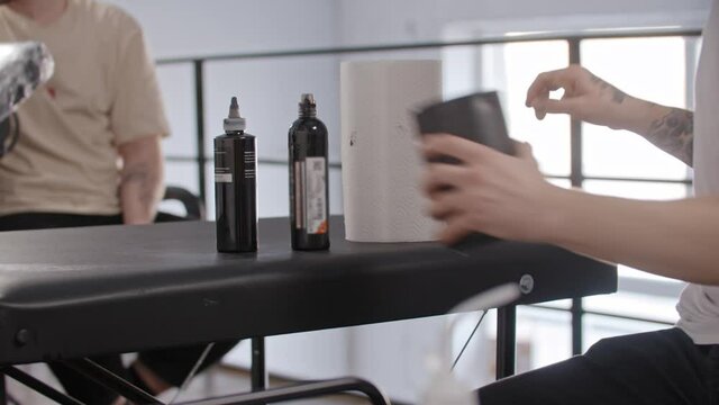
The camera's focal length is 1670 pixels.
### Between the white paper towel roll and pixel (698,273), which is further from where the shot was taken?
The white paper towel roll.

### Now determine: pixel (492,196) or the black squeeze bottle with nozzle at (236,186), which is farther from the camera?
The black squeeze bottle with nozzle at (236,186).

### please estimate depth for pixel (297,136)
2.10 m.

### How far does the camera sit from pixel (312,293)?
2.00 m.

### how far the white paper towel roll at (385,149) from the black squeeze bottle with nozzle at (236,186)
0.21 m.

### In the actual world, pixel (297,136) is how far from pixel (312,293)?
0.21 m.

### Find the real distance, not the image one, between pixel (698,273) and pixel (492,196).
0.24 m.

